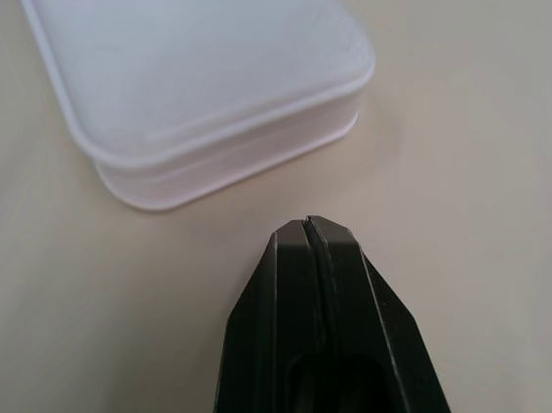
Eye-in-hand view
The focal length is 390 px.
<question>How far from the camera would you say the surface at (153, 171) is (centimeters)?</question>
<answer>Roughly 9.1 cm from the viewpoint.</answer>
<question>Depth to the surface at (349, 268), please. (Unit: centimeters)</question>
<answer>The depth is 6.7 cm.</answer>
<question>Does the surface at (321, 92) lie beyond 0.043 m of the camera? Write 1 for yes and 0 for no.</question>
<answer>1</answer>
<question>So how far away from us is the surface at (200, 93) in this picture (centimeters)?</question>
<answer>The surface at (200, 93) sits about 9.5 cm away.</answer>
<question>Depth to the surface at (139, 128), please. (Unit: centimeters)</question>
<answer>Looks like 9.0 cm.</answer>
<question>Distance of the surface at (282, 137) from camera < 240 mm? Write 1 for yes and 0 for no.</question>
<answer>1</answer>
